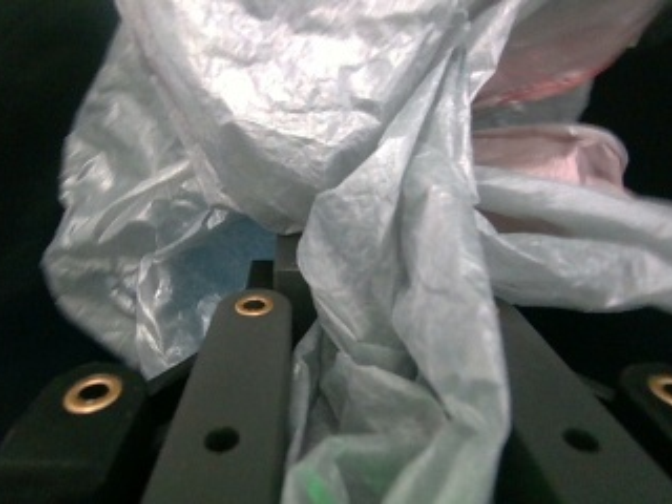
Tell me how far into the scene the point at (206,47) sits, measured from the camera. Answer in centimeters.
9.4 centimeters

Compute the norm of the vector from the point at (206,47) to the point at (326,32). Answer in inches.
1.0 inches

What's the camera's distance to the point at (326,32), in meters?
0.093 meters

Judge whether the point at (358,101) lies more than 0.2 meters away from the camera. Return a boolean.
false

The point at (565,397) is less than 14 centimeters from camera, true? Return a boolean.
true

